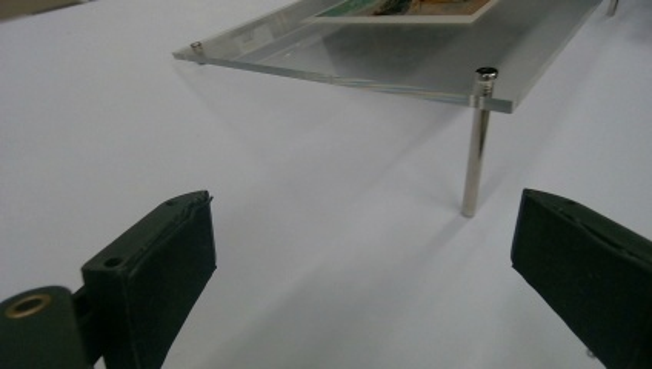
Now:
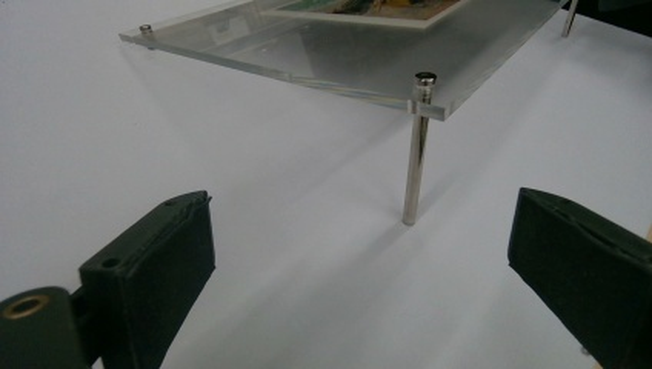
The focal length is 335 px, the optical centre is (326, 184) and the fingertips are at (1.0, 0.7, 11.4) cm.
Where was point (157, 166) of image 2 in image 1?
[221, 171]
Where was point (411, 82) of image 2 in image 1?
[471, 78]
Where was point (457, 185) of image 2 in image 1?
[514, 175]
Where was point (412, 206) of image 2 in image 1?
[472, 198]
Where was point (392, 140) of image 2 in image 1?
[444, 134]
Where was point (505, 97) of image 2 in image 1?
[553, 83]
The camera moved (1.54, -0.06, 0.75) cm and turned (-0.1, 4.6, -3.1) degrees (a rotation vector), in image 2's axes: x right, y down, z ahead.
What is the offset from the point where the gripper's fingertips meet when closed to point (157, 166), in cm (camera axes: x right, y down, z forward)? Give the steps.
Same point in image 1: (221, 171)
Lens distortion: small
With the camera's turn undone = (221, 171) rotated by (0.1, -4.6, 3.1) degrees = (192, 163)
Disparity in x = 192 − 157 = 35 px
Pixels from centre = 192 − 326 = -134 px
Depth = (focal length × move right − pixels from centre × move ahead) / disparity = (335 × 1.54 − (-134) × 0.75) / 35 = (515.9 − (-100.5)) / 35 = 616.4 / 35 = 17.6 cm
Right of the camera = (x − centre x) × depth / focal length = (157 − 326) × 17.6 / 335 = -8.9 cm
Down from the camera = (y − centre y) × depth / focal length = (166 − 184) × 17.6 / 335 = -0.9 cm
From the fingertips = (right, down, depth) − fingertips = (-8.9, -0.9, 17.6) − (1.0, 0.7, 11.4) = (-9.9, -1.6, 6.2) cm
Between the fingers? no
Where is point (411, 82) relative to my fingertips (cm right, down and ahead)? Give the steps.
Same point in image 1: (471, 78)
Lens distortion: small
With the camera's turn undone = (471, 78) rotated by (0.1, -4.6, 3.1) degrees = (445, 88)
Disparity in x = 445 − 411 = 34 px
Pixels from centre = 445 − 326 = 119 px
Depth = (focal length × move right − pixels from centre × move ahead) / disparity = (335 × 1.54 − 119 × 0.75) / 34 = (515.9 − 89.25) / 34 = 426.65 / 34 = 12.5 cm
Right of the camera = (x − centre x) × depth / focal length = (411 − 326) × 12.5 / 335 = 3.2 cm
Down from the camera = (y − centre y) × depth / focal length = (82 − 184) × 12.5 / 335 = -3.8 cm
From the fingertips = (right, down, depth) − fingertips = (3.2, -3.8, 12.5) − (1.0, 0.7, 11.4) = (2.2, -4.5, 1.1) cm
Between the fingers? no
